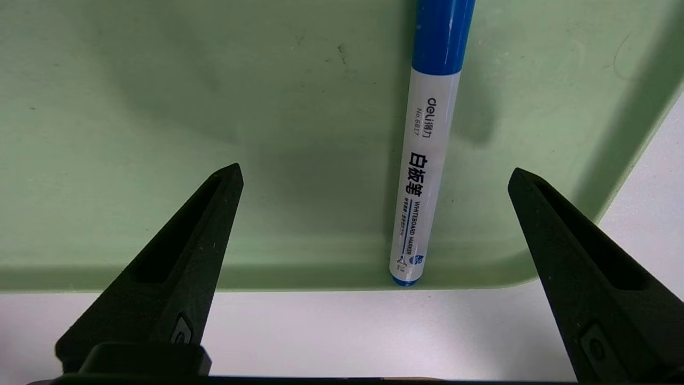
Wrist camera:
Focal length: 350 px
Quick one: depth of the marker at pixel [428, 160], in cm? about 12.7 centimetres
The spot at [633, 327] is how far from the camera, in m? about 0.069 metres
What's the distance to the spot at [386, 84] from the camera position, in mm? about 127 millimetres
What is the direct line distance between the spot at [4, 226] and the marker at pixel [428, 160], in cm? about 19.9 centimetres
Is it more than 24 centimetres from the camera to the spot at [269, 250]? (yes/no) no
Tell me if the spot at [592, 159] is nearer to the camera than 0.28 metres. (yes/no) yes
